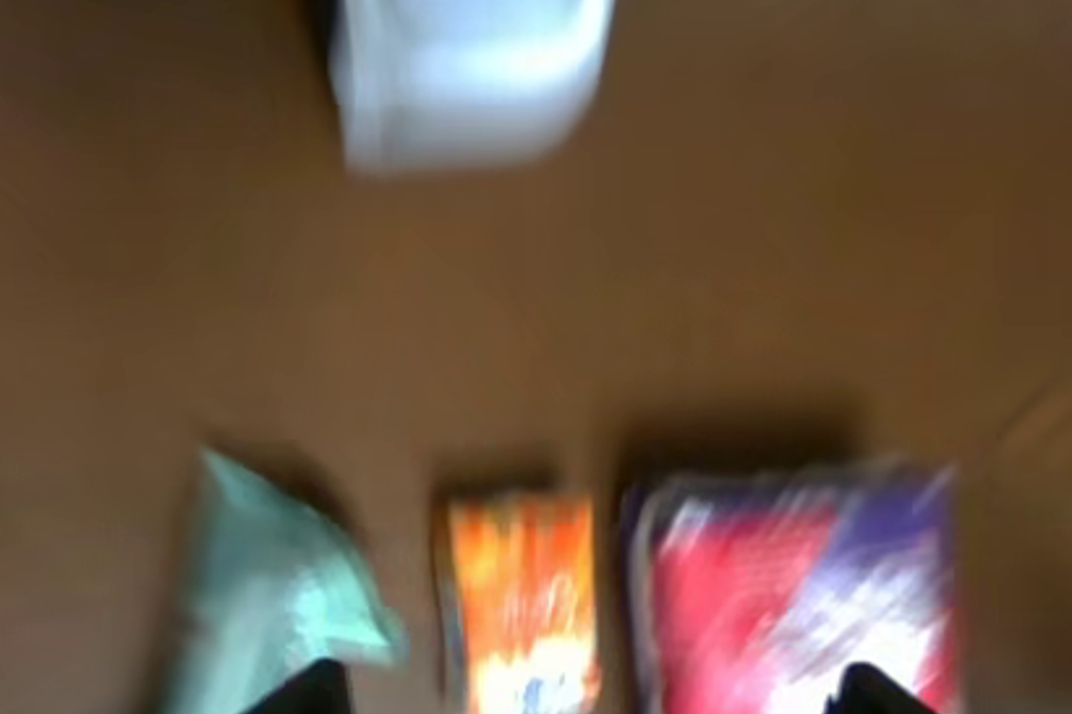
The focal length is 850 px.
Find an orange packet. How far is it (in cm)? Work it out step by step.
Location: (516, 542)
Endpoints: (444, 621), (593, 613)
Apparent size = √((593 − 444)² + (621 − 613)²) = 149 px
Physical size ≈ 5.5 cm
Distance = focal length × physical size / apparent size = 850 × 5.5 / 149 = 31.4 cm
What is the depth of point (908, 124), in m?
0.458
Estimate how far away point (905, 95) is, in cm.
45.9
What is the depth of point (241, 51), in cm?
30.9
